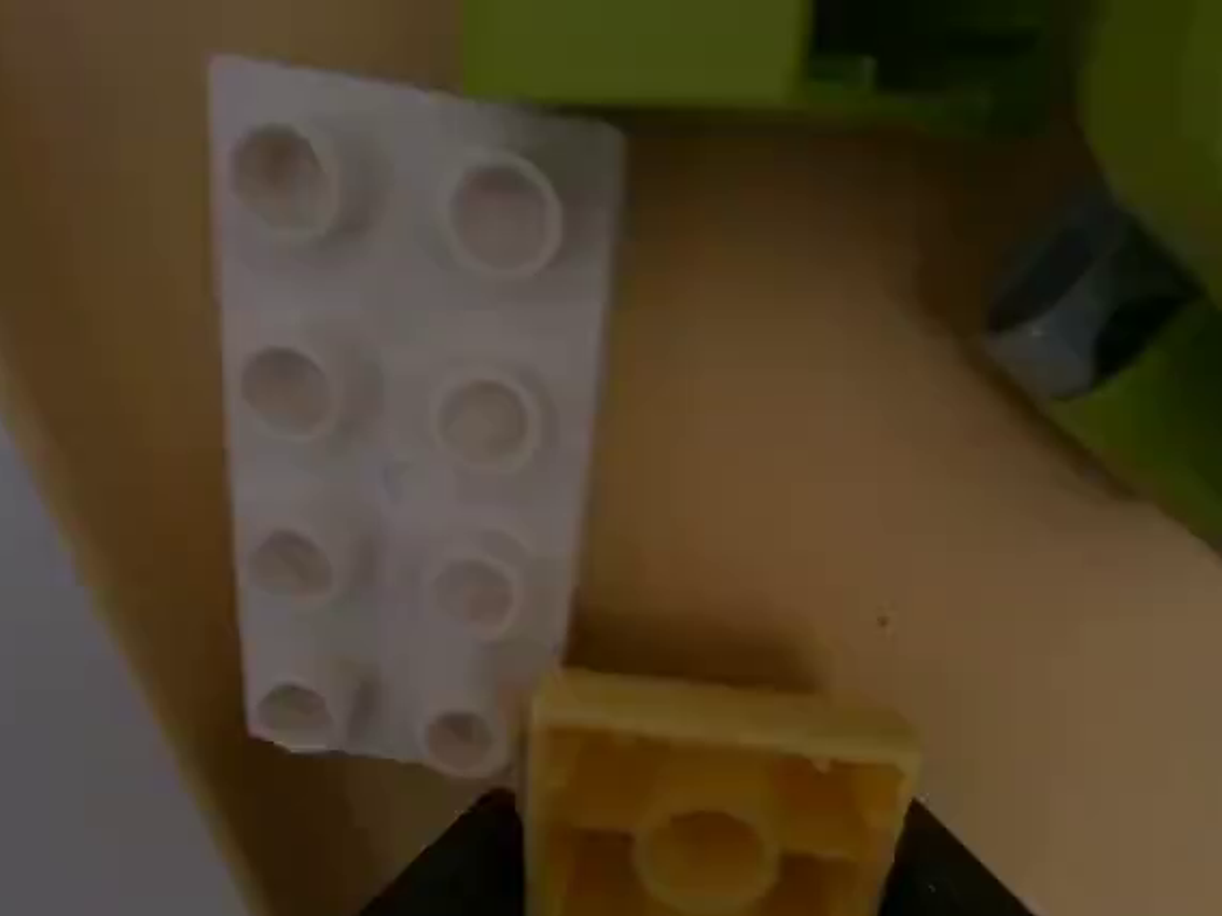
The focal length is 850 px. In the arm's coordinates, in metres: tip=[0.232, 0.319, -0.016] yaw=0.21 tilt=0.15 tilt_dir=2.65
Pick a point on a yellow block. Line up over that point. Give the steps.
Yellow block: pixel (712, 856)
Spot straight below the gripper: (693, 830)
Gap right in the image ≈ 0.004 m
Gap up in the image ≈ 0.015 m, after correcting for the viewing angle (in raw pixels, the point is below the landing spot)
Image right, in the arm's axes = (cos(yaw), sin(yaw)) = (cos(0.21), sin(0.21)) = (0.978, 0.208)
Image up, in the arm's axes = (-sin(yaw), cos(yaw)) = (-0.208, 0.978)
Move = gap right · image right + gap up · image up = 0.004 · (0.978, 0.208) + 0.015 · (-0.208, 0.978) = (0.001, 0.016) m
Goal = tip + move = (0.232, 0.319) + (0.001, 0.016) = (0.233, 0.335) m
Distance to move = √(0.001² + 0.016²) = 0.016 m
Lined up before moving (within 0.02 m)? 0.016 < 0.02, so yes
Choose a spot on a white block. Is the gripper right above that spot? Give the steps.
White block: pixel (404, 421)
Spot straight below the gripper: (693, 830)
Gap right in the image ≈ -0.024 m
Gap up in the image ≈ 0.048 m
Image right, in the arm's axes = (cos(yaw), sin(yaw)) = (cos(0.21), sin(0.21)) = (0.978, 0.208)
Image up, in the arm's axes = (-sin(yaw), cos(yaw)) = (-0.208, 0.978)
Move = gap right · image right + gap up · image up = -0.024 · (0.978, 0.208) + 0.048 · (-0.208, 0.978) = (-0.033, 0.042) m
Goal = tip + move = (0.232, 0.319) + (-0.033, 0.042) = (0.199, 0.361) m
Distance to move = √((-0.033)² + 0.042²) = 0.053 m
Lined up (within 0.02 m)? 0.053 ≥ 0.02, so no
